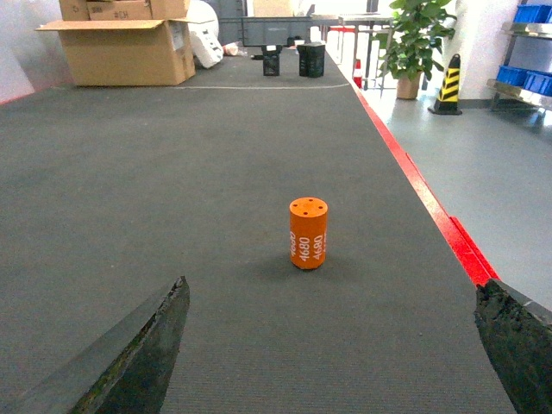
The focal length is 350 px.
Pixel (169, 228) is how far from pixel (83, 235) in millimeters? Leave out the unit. 123
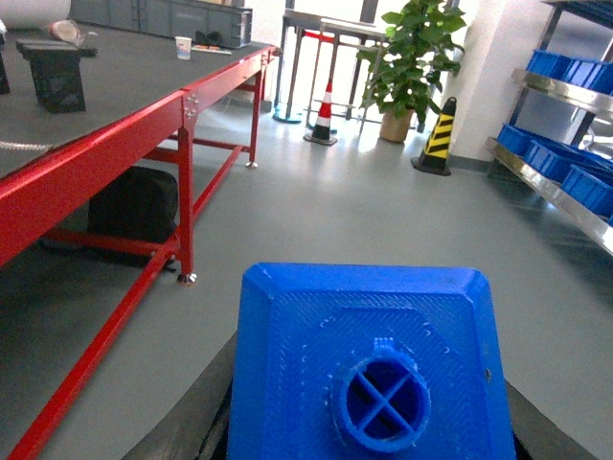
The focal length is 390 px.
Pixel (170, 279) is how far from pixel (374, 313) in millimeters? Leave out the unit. 1756
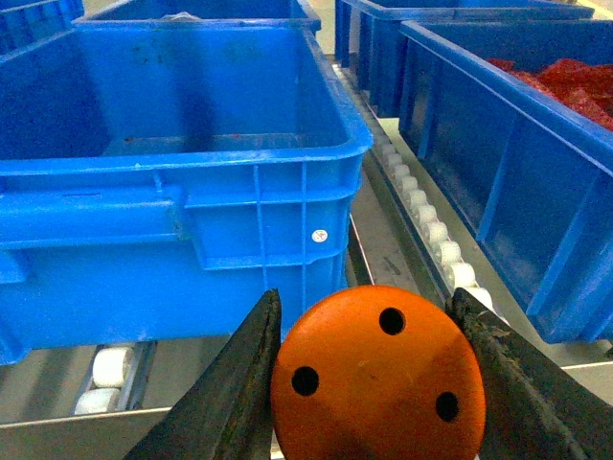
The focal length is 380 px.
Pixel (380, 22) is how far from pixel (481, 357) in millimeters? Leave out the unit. 628
